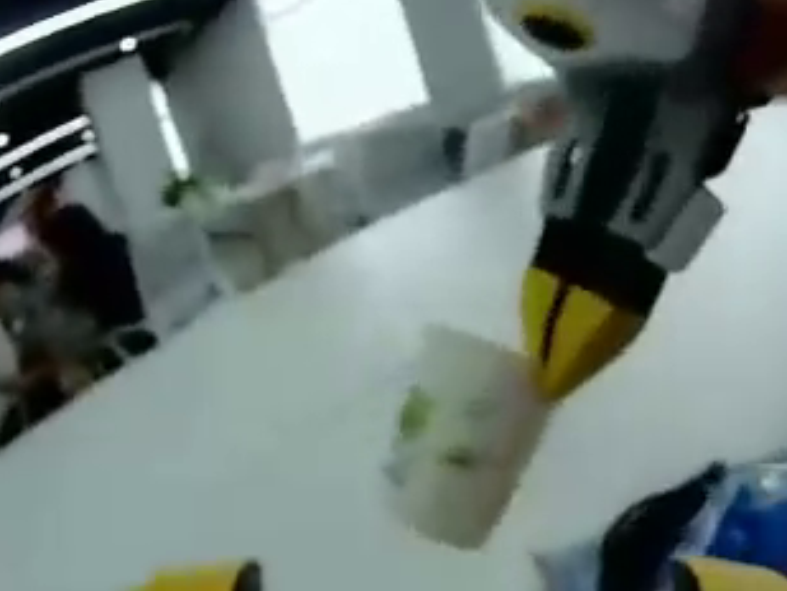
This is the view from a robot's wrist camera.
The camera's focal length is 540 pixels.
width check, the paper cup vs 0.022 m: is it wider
yes

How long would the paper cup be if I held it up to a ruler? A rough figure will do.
around 0.08 m

